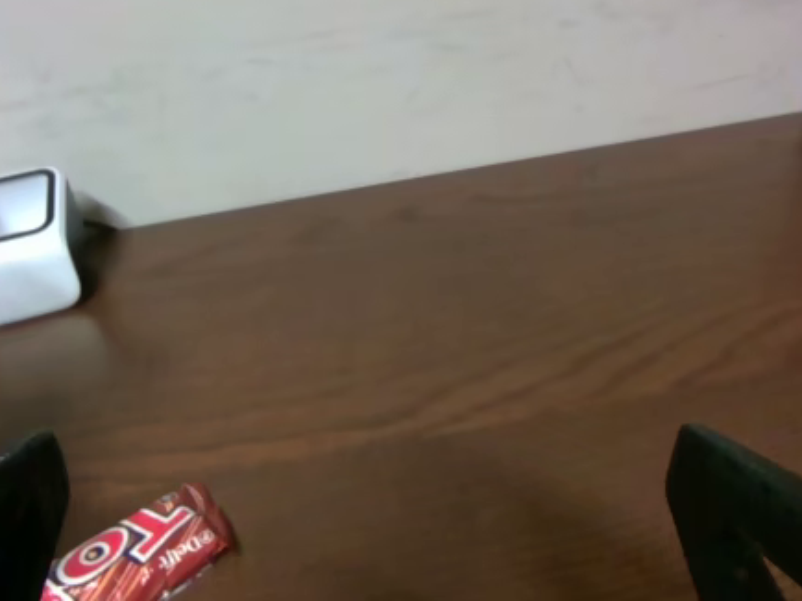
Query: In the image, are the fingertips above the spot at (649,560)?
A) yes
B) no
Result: A
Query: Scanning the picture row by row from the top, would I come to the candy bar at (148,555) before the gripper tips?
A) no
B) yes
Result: A
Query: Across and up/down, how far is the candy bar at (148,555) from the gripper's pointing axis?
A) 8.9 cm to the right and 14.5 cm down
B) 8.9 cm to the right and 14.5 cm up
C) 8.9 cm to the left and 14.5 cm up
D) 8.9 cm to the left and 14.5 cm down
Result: D
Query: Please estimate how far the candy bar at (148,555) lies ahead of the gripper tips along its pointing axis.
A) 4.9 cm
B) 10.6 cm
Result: B
